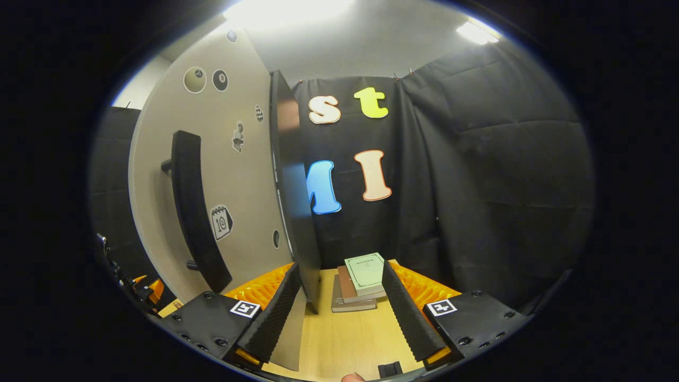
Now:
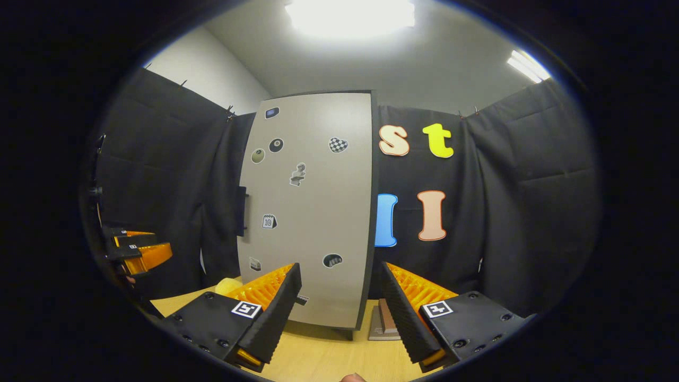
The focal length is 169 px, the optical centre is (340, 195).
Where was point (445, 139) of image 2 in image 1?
[379, 100]
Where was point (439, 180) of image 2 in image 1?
[376, 139]
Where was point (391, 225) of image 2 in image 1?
[332, 190]
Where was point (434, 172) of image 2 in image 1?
[370, 132]
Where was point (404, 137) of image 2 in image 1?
[335, 104]
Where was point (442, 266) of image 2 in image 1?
[395, 225]
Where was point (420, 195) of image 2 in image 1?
[357, 157]
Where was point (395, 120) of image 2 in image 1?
[325, 90]
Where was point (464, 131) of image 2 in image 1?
[400, 91]
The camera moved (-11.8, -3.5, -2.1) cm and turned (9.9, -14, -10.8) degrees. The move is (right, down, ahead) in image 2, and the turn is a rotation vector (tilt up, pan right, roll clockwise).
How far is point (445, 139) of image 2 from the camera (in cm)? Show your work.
Match in image 1: (379, 100)
Lens distortion: too large to triangulate
Estimated depth: about 85.7 cm
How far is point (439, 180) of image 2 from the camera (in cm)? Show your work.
Match in image 1: (376, 139)
Lens distortion: too large to triangulate
Estimated depth: about 83.0 cm
